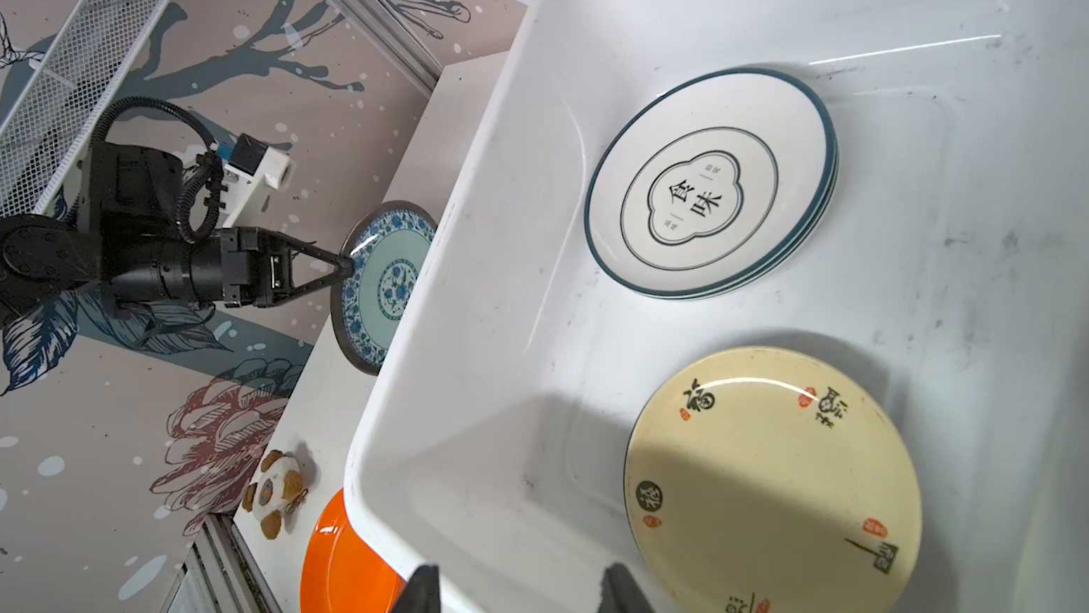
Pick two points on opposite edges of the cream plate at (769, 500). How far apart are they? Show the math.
Actual size ≈ 14.7 cm
Opposite edges: (670, 594), (879, 405)
Size in the image = √((879 − 670)² + (594 − 405)²) = 282 px
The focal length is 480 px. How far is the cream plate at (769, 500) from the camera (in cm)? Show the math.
Distance = focal length × actual size / size in the image = 480 × 14.7 / 282 = 25.0 cm
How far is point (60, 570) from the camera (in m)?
0.602
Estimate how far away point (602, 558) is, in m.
0.321
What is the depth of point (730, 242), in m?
0.333
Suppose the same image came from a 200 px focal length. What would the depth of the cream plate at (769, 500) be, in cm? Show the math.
Distance = focal length × actual size / size in the image = 200 × 14.7 / 282 = 10.4 cm
